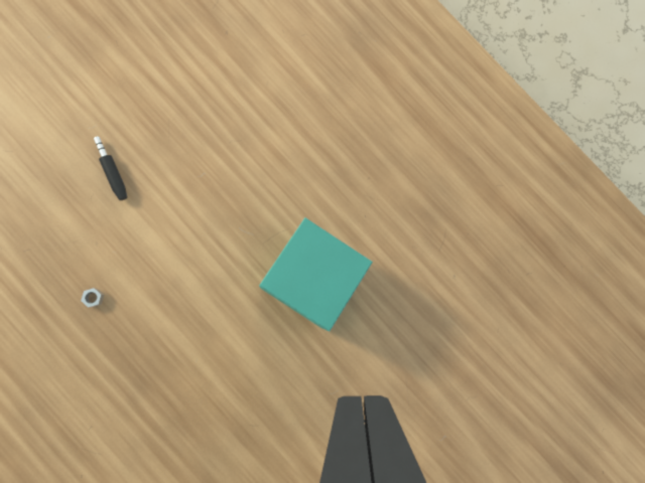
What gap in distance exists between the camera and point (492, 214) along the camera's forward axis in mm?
284

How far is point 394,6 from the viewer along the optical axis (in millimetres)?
299

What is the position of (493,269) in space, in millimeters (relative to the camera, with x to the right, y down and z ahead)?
(111, 18, 279)

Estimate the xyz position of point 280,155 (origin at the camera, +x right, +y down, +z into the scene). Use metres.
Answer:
(-0.027, -0.055, 0.274)

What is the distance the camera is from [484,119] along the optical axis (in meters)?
0.29

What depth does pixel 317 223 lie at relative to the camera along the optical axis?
0.885ft

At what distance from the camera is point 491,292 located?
27.6cm

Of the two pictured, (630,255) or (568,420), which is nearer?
(568,420)

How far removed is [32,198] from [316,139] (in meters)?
0.17

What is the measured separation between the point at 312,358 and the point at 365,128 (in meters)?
0.15

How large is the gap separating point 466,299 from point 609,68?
0.50 m

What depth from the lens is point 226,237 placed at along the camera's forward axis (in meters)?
0.26

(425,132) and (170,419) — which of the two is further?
(425,132)

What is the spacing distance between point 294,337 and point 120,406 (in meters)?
0.10

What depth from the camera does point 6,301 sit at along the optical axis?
0.24 metres

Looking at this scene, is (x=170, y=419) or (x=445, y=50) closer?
(x=170, y=419)

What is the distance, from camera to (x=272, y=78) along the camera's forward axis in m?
0.28
